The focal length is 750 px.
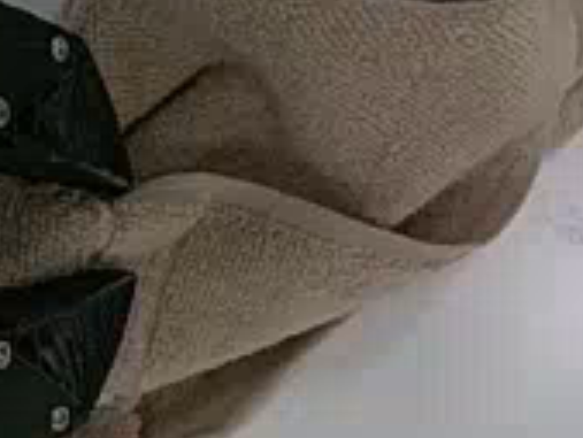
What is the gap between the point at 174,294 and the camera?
222 millimetres

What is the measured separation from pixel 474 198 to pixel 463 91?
2.15 inches

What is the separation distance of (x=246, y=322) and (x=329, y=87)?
0.241ft

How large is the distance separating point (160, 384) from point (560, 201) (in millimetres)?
190

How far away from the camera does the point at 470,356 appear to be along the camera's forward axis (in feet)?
0.994

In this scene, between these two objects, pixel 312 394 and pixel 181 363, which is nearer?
pixel 181 363

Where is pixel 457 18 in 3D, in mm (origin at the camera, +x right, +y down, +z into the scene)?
(47, -57, 209)

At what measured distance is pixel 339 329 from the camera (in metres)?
0.283

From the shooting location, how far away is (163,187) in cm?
21.6

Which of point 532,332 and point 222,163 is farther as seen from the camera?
point 532,332

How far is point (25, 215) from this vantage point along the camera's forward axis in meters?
0.204

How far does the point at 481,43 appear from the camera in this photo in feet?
0.689

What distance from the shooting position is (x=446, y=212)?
0.851 feet

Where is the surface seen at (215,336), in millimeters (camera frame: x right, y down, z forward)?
(-22, 35, 227)

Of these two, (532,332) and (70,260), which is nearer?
(70,260)

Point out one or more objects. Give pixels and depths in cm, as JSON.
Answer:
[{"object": "towel", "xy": [336, 77], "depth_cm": 21.3}]

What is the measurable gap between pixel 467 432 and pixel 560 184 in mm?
115

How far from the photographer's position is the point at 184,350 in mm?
226
